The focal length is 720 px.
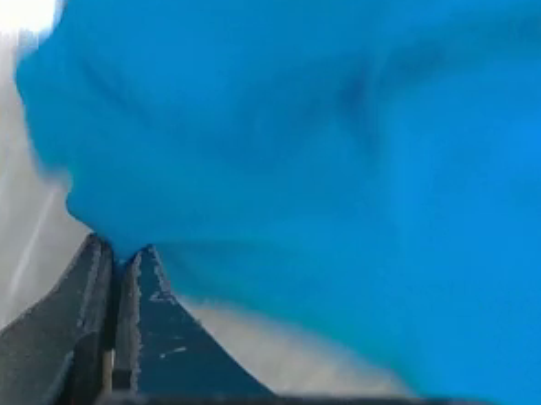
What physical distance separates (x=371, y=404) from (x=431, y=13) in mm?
337

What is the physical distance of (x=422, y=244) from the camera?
361mm

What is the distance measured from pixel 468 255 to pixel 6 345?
0.31 m

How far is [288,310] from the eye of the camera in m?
0.35

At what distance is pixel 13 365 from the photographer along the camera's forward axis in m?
0.08

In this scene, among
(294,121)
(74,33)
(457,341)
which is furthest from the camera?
(457,341)

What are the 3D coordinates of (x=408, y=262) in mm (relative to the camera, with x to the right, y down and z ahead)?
(64, 28, 359)

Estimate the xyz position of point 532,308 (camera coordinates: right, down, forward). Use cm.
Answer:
(12.7, 5.2, 38.1)

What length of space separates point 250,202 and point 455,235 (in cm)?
10.4

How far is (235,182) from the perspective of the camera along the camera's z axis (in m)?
0.33

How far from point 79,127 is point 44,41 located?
42 millimetres

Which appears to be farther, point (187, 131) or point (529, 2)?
point (529, 2)

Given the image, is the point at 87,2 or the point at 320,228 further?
the point at 320,228

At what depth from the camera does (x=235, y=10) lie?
13.04 inches

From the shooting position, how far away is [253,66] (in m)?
0.33

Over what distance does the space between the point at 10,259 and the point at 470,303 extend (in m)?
0.22

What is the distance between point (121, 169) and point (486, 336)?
7.79 inches

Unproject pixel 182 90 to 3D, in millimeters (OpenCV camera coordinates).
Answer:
(-41, -51, 325)

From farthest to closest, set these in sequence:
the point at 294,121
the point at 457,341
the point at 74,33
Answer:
the point at 457,341 > the point at 294,121 > the point at 74,33

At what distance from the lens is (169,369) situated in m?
0.08

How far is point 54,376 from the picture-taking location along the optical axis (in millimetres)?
75

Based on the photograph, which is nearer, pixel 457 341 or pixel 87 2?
pixel 87 2

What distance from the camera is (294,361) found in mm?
369
